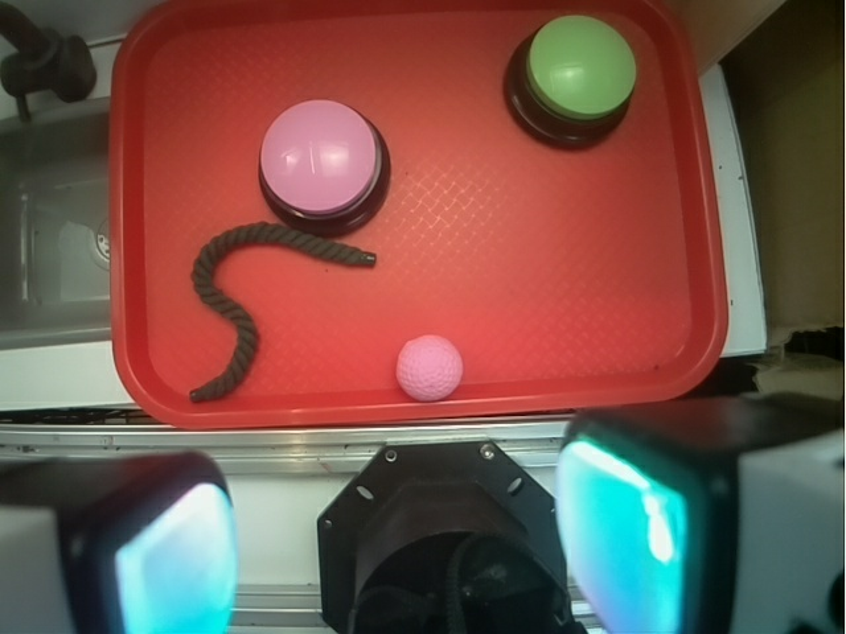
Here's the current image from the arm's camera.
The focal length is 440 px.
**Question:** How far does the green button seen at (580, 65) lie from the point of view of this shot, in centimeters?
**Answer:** About 27 cm.

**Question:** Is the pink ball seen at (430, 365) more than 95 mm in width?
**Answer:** No.

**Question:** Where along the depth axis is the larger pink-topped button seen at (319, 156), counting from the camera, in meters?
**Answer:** About 0.26 m.

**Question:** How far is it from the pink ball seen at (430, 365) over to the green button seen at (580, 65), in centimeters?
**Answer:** About 22 cm.

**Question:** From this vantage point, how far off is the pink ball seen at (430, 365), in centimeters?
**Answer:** About 27 cm.

